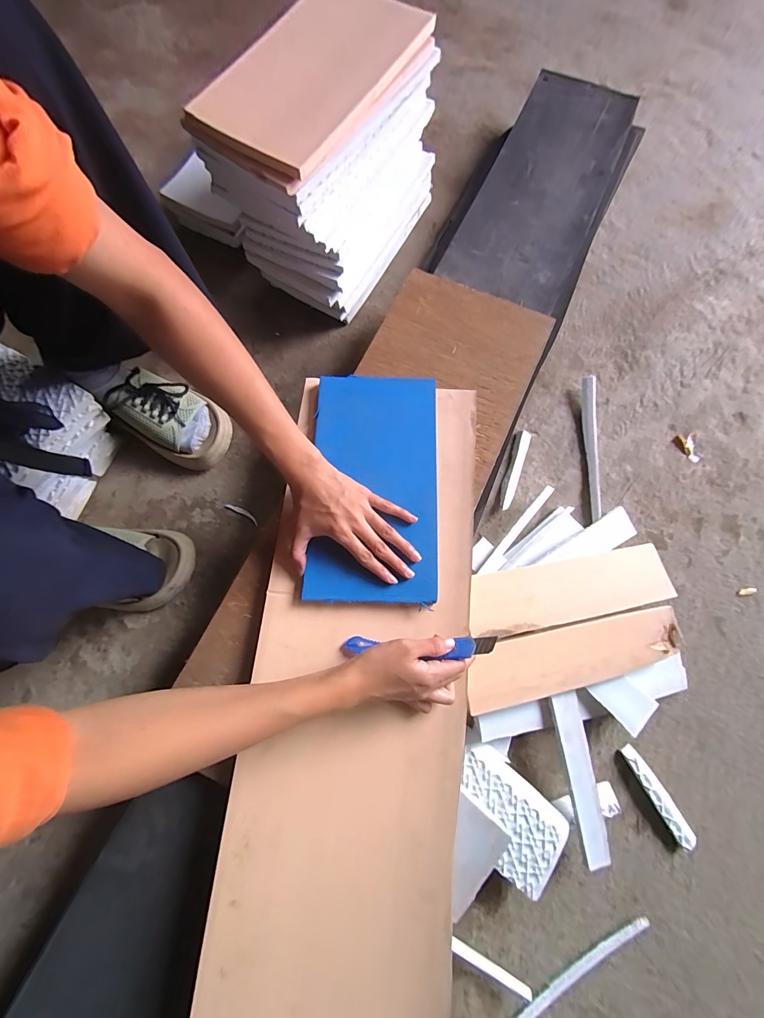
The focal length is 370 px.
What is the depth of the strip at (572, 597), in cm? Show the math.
Endpoints: (469, 611), (667, 573)
Actual size ≈ 24.7 cm
Size in the image = √((667 − 469)² + (611 − 573)²) = 202 px
Depth = focal length × actual size / size in the image = 370 × 24.7 / 202 = 45.2 cm
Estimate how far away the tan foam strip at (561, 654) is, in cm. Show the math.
Endpoints: (468, 686), (678, 630)
Actual size ≈ 26.0 cm
Size in the image = √((678 − 468)² + (686 − 630)²) = 217 px
Depth = focal length × actual size / size in the image = 370 × 26.0 / 217 = 44.3 cm
